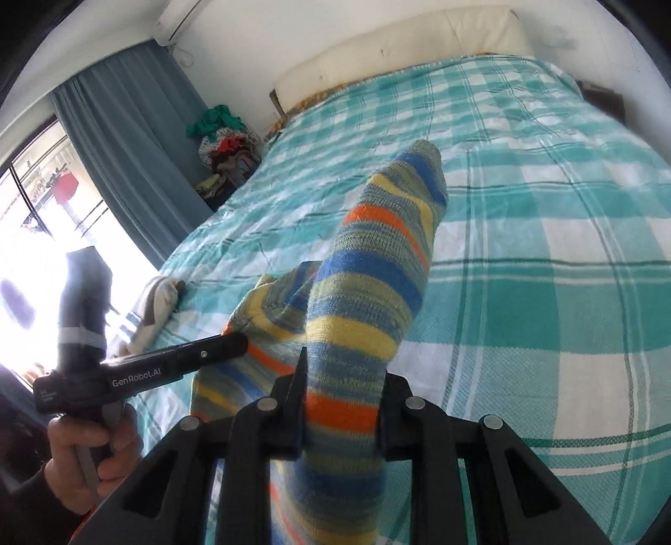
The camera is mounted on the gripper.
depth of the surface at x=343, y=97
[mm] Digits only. 1129
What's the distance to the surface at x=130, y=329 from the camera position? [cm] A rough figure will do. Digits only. 53
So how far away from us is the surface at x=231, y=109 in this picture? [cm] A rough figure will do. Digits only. 176
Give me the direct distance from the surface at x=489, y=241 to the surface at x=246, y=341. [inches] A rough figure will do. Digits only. 10
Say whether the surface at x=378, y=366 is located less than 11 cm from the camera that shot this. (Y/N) Y
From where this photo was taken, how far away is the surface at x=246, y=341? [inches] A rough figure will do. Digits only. 7
